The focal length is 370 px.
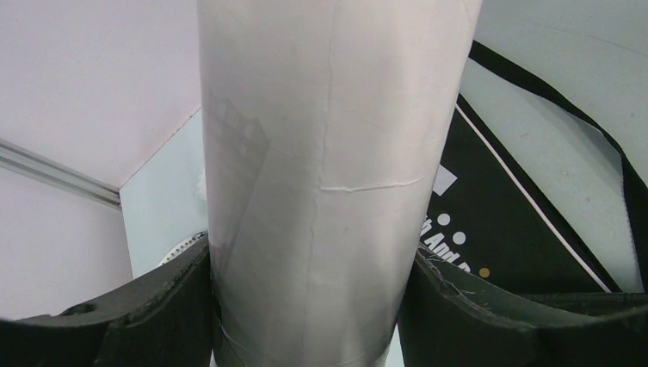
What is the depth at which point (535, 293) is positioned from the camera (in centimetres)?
29.9

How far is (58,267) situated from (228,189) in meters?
0.623

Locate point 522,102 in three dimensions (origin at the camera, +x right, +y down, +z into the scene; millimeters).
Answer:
(204, -82, 384)

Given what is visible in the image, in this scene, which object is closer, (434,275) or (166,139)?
(434,275)

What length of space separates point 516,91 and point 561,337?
1.322 feet

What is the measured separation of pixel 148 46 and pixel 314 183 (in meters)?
0.648

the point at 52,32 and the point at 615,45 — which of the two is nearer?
the point at 615,45

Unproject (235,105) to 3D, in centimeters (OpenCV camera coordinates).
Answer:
(-1.7, -1.5, 7.2)

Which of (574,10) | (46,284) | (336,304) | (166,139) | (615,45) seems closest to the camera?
(336,304)

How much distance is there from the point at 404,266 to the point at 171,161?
65.6 cm

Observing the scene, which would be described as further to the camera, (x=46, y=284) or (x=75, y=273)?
(x=75, y=273)

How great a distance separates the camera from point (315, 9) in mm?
61

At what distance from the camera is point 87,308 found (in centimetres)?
7.0

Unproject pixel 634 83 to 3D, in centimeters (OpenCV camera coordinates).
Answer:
(28.1, -9.1, 33.9)

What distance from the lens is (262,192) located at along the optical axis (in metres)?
0.076

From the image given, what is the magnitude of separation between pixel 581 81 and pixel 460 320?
38.4 cm

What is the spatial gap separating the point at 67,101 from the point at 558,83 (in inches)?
27.59

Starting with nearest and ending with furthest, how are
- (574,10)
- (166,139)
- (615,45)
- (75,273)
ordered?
(615,45), (574,10), (75,273), (166,139)

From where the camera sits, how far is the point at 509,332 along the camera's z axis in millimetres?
57

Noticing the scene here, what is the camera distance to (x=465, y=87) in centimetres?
42.5

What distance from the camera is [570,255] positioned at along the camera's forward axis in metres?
0.297

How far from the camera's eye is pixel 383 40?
0.064 metres

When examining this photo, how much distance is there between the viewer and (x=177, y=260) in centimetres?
10.5
